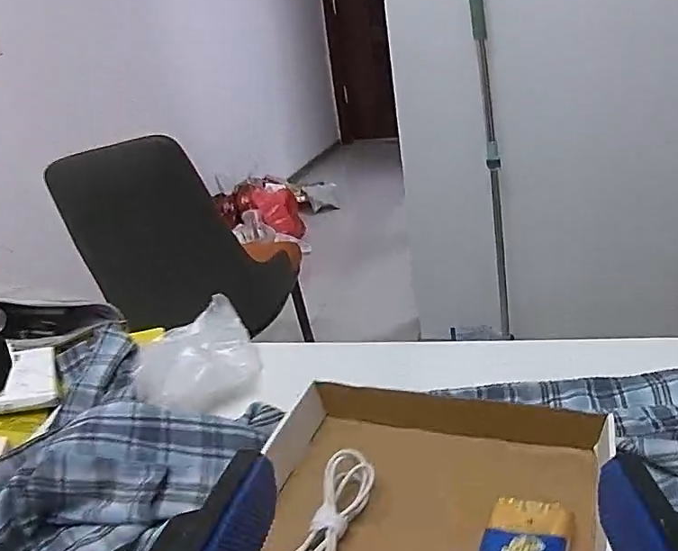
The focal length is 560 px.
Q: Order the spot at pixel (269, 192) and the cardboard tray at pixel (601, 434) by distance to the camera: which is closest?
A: the cardboard tray at pixel (601, 434)
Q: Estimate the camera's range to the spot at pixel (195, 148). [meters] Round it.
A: 2.66 m
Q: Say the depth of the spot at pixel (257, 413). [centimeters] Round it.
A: 46 cm
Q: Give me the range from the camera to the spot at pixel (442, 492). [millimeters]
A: 367 mm
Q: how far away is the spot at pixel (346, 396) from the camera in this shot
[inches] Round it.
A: 17 in
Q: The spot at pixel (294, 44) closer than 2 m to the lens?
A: nope
